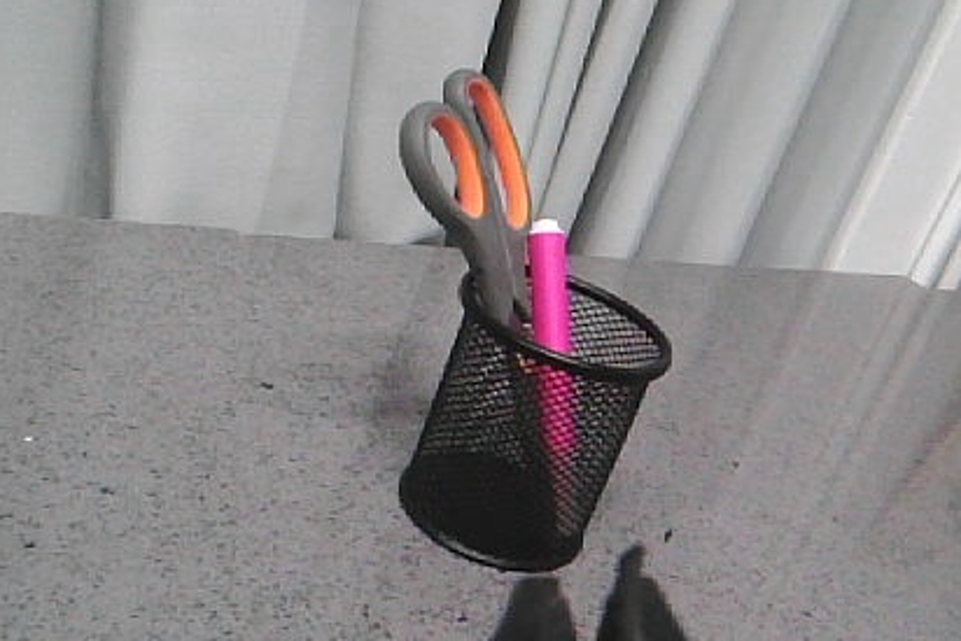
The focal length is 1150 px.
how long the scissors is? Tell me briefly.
It's about 3.4 in long.
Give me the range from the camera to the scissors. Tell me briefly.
It's roughly 16.9 in from the lens.
